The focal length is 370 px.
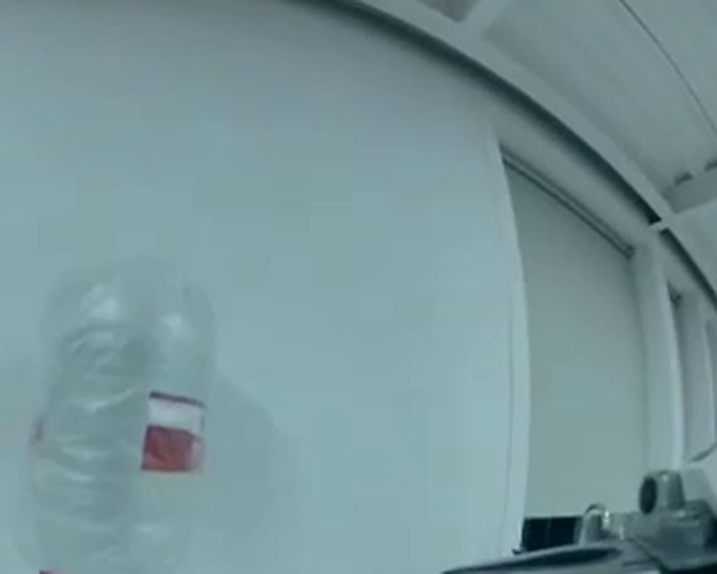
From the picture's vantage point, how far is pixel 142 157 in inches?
32.10

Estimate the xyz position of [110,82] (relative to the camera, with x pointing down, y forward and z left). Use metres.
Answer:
(-0.600, 0.862, 0.602)

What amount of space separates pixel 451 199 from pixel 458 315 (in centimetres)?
40.2

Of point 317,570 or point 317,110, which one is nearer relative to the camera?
point 317,570

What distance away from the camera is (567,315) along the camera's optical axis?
175.9cm

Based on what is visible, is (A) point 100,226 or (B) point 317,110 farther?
(B) point 317,110

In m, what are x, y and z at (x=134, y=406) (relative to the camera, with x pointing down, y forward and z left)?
(0.132, 0.368, 0.260)

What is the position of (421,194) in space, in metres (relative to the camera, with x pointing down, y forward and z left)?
(-0.284, 1.228, -0.195)

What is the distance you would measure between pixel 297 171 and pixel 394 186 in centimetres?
30.3

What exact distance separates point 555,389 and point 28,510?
1751 millimetres

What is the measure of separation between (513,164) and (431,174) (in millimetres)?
883

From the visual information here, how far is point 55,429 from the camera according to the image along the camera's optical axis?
319mm

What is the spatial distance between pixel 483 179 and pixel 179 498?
1.428 meters

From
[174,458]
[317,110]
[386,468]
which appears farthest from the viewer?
[317,110]

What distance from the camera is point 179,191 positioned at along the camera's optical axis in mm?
826

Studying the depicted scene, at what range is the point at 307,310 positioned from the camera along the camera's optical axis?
0.868m

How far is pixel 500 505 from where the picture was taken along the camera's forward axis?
977 mm

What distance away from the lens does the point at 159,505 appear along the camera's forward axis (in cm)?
35.0

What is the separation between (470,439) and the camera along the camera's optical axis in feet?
3.248

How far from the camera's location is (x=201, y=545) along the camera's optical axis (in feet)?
1.804

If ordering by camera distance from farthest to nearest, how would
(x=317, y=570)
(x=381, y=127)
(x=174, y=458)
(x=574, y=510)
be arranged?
1. (x=574, y=510)
2. (x=381, y=127)
3. (x=317, y=570)
4. (x=174, y=458)

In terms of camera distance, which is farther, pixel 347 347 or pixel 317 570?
pixel 347 347

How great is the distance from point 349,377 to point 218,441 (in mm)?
339
